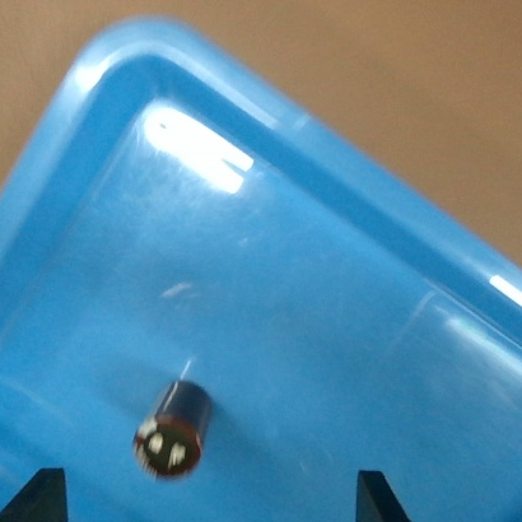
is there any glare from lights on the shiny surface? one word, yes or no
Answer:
Yes
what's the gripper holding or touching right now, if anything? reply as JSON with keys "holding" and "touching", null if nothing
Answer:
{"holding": null, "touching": null}
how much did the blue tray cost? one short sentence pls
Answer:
Can't tell the tray's price from a photo.
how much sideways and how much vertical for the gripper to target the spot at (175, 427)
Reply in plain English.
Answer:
18mm left and 9mm up to line up with the spot at (175, 427).
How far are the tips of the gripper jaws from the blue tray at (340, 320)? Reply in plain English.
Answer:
115mm in a straight line.
